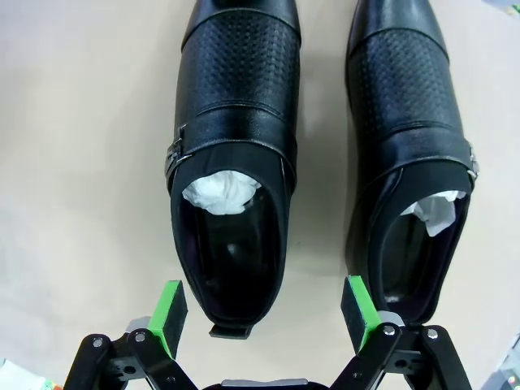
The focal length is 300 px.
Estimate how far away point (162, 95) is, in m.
0.22
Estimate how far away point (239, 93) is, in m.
0.15
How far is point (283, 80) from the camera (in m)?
0.17
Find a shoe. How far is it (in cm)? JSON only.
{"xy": [239, 73], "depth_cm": 15.6}
